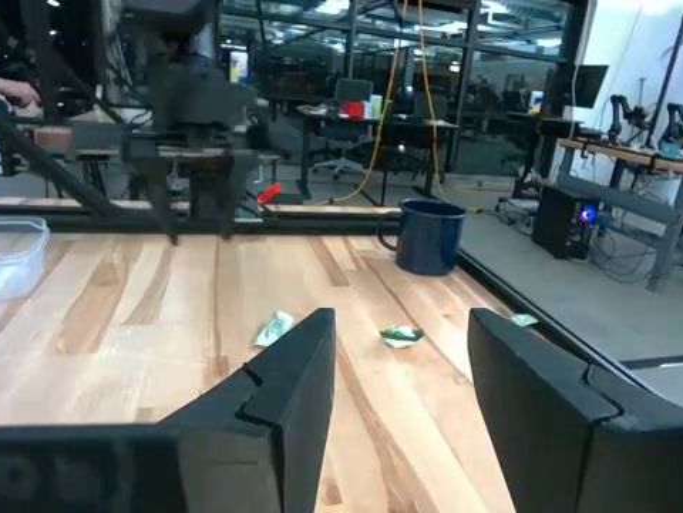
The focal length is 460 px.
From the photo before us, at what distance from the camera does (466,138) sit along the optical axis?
4793mm

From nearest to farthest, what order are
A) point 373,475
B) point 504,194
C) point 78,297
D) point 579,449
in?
1. point 579,449
2. point 373,475
3. point 78,297
4. point 504,194

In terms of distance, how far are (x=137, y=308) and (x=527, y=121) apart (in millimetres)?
4130

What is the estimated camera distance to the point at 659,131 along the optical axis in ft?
10.94

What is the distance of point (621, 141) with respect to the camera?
337.6 cm

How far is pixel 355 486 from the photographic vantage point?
0.30m

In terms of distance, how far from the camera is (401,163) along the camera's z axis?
4544mm

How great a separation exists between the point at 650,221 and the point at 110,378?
145.43 inches

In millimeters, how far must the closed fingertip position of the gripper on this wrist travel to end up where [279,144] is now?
339

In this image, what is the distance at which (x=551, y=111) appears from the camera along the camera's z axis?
357.5 cm

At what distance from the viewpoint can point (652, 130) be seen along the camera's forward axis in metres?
3.35

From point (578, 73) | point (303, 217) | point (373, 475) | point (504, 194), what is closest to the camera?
point (373, 475)

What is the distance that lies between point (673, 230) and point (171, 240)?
3.14 m

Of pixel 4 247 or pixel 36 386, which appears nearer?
pixel 36 386

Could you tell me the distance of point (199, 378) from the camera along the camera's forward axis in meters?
0.40

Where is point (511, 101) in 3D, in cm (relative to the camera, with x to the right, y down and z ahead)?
(174.0, -157.7, 461.5)

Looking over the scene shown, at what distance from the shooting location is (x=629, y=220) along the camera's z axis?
330.6cm

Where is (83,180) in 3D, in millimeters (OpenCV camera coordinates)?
(-372, -110, 689)

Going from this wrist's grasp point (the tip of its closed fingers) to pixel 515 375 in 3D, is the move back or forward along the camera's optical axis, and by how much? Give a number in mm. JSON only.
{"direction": "back", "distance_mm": 26}

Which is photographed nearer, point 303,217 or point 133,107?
point 133,107

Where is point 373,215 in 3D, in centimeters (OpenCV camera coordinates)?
(5.9, -7.3, 83.3)

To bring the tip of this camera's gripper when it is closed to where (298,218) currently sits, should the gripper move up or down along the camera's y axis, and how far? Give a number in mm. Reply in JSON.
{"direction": "up", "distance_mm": 83}

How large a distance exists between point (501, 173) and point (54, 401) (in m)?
5.09

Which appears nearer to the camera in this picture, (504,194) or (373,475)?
(373,475)

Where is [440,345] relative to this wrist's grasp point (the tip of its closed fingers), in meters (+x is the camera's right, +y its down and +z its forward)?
(0.086, 0.074, 0.367)

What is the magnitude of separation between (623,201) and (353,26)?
264.9 cm

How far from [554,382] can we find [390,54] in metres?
4.51
